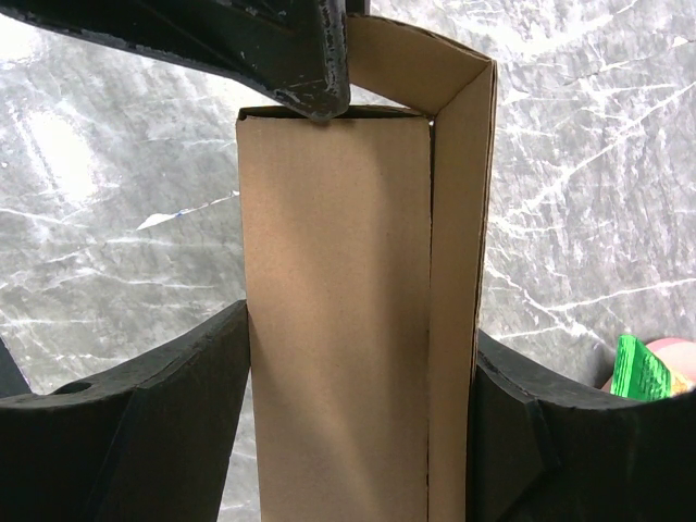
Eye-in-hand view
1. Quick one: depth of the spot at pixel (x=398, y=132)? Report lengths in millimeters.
about 131 mm
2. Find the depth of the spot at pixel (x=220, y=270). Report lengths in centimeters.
about 30.6 cm
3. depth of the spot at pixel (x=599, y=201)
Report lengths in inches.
about 16.0 in
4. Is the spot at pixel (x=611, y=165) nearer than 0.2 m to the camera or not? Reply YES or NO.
NO
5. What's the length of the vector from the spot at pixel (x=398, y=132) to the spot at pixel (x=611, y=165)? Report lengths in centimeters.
about 36.0 cm
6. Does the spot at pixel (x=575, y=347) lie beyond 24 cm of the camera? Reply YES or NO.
YES
